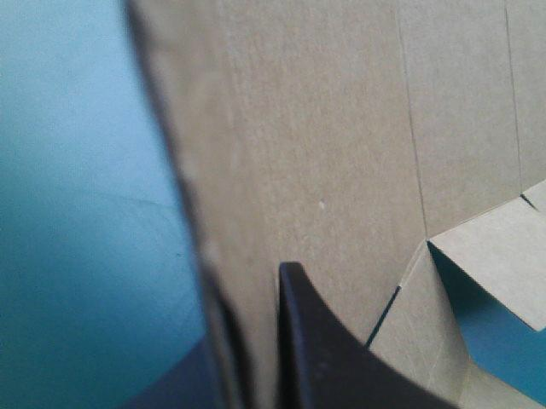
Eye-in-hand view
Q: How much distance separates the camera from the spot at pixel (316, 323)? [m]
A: Around 0.084 m.
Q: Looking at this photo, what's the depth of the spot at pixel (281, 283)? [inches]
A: Close to 4.1 in.
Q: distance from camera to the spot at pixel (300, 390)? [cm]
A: Looks like 6.4 cm.
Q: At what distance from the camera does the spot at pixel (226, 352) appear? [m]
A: Roughly 0.076 m.
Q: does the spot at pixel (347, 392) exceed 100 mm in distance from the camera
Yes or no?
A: no
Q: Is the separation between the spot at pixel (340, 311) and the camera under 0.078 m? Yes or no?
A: no
